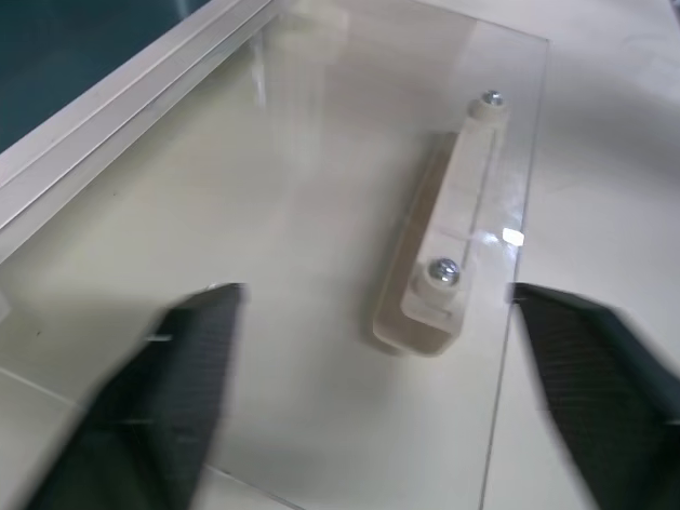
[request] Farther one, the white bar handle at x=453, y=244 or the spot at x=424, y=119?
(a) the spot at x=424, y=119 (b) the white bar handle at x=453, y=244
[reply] a
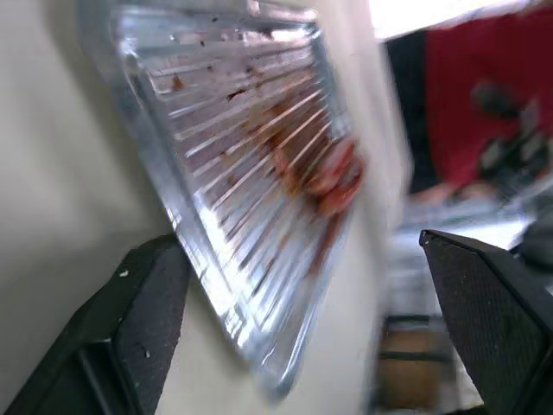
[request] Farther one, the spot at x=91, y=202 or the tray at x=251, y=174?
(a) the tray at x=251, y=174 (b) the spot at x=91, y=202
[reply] a
